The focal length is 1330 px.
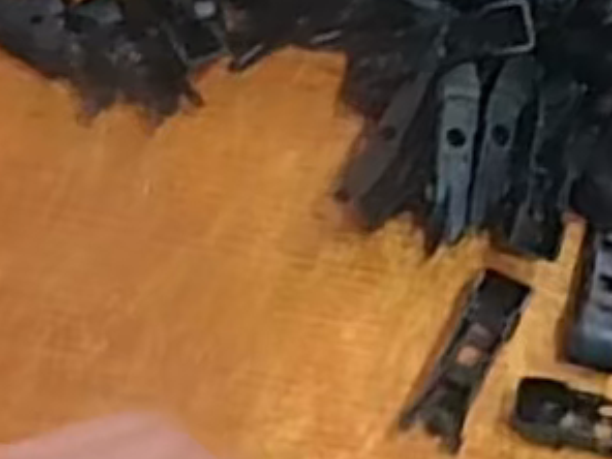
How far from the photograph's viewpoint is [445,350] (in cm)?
44.5

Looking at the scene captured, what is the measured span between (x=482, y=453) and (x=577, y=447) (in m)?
0.030

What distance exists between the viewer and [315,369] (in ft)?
1.447

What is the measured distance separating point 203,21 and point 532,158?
0.140m

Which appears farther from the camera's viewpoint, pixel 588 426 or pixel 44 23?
pixel 44 23

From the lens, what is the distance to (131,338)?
44.4 centimetres

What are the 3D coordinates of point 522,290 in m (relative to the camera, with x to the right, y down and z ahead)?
(0.073, 0.021, 0.451)

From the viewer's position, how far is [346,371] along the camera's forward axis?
0.441m

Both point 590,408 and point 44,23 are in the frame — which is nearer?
point 590,408

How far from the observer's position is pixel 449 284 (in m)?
0.461

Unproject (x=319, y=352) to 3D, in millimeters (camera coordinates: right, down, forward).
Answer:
(4, 41, 445)

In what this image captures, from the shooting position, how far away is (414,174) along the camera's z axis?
1.504 feet

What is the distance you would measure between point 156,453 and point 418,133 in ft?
0.649

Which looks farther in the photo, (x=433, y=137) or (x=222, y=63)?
(x=222, y=63)

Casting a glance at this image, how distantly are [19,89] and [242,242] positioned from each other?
0.357ft

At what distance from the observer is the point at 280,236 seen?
0.471m

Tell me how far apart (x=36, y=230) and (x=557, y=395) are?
7.35 inches

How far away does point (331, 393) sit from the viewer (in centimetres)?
43.6

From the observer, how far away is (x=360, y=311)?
0.455 meters

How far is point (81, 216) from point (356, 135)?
0.106 metres

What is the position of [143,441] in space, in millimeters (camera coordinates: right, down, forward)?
(-37, 48, 301)
